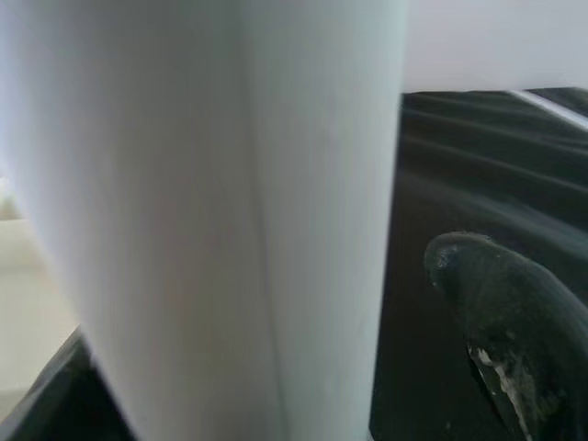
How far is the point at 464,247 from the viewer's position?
78 millimetres

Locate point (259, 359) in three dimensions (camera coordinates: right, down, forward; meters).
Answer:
(-0.006, 0.025, 0.065)

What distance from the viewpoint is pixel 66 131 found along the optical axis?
8.1 cm

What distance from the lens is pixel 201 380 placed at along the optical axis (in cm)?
6.1

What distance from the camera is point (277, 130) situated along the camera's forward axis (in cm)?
7.0

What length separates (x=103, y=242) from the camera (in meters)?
0.073

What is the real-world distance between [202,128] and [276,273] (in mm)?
26

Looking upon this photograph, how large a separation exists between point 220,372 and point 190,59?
4.9cm

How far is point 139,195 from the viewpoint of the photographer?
56 millimetres

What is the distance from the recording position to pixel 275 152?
0.068 m

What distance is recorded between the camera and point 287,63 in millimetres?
76

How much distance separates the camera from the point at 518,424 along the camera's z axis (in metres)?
0.065

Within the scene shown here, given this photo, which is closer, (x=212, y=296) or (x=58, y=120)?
(x=212, y=296)

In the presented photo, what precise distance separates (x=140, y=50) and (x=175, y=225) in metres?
0.025

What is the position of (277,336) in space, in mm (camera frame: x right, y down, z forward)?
(-3, 21, 65)

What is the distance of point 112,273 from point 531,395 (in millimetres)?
74

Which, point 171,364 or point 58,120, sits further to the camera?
point 58,120

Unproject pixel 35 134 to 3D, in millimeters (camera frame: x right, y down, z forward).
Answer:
(-66, -21, 94)

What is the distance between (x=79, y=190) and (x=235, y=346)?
2.18 inches

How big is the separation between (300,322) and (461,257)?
0.116 feet
